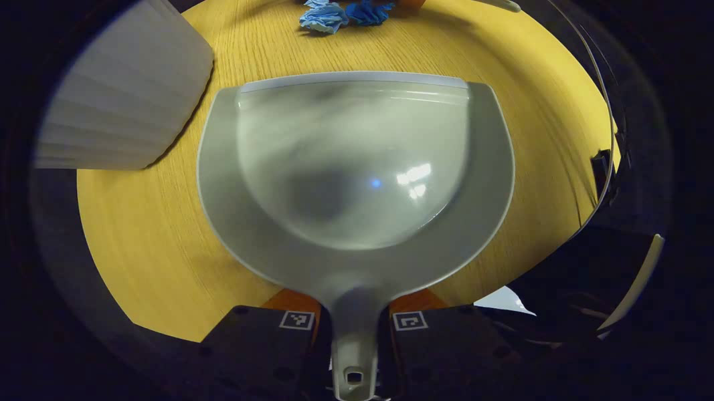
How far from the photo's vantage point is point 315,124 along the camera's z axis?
13.8cm

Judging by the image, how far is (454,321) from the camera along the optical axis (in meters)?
0.069

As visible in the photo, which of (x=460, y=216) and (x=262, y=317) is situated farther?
(x=460, y=216)

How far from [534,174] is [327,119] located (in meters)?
0.199

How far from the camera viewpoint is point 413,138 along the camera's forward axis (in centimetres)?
14.1

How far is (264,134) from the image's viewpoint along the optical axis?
137mm

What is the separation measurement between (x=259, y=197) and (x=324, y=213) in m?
0.049

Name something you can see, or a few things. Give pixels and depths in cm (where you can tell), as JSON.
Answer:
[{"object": "grey dustpan", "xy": [353, 167], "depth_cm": 14.2}, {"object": "wooden desktop", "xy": [146, 247]}, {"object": "white ribbed garbage bin", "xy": [125, 94]}]

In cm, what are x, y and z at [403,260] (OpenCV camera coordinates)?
(2.9, 4.2, 12.4)

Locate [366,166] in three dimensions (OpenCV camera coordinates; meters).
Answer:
(0.006, -0.026, 0.142)

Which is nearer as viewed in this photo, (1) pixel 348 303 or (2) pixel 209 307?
(1) pixel 348 303

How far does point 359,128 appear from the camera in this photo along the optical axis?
0.139 m

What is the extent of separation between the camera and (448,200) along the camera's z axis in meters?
0.143

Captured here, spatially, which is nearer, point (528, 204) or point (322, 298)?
point (322, 298)

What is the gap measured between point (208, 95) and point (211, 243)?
159 mm

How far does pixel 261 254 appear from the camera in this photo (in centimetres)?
11.5

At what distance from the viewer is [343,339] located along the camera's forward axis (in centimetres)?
8.9

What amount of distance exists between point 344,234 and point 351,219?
13mm
